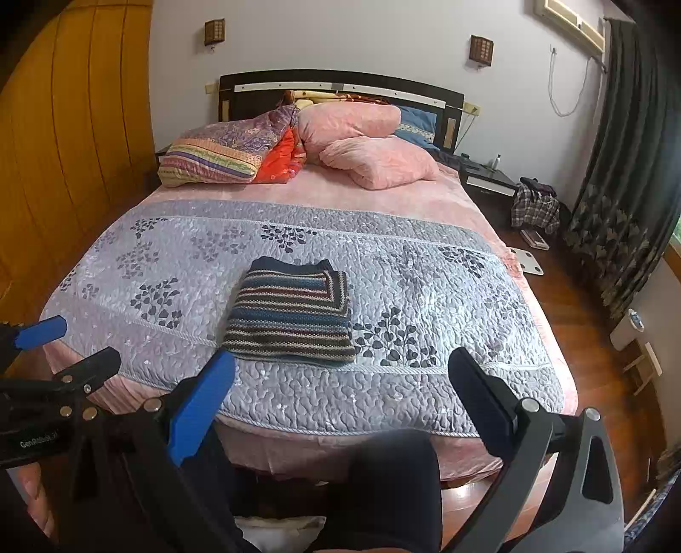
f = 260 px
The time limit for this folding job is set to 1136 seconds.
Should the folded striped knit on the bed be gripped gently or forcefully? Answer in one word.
Gently
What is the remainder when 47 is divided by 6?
The remainder is 5
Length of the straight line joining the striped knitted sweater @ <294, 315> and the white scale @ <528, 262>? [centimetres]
195.8 cm.
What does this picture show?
It shows a bedroom with a large bed covered in pink and grey bedding, a folded striped knit lying on it, and black gripper arms with some blue tips in the foreground.
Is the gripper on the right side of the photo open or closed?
The gripper on the right is open.
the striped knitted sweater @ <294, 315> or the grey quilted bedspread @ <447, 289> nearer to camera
The striped knitted sweater.
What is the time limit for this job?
1136 seconds
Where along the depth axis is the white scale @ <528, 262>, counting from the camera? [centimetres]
168.4 cm.
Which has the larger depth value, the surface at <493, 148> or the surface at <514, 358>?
The surface at <493, 148>.
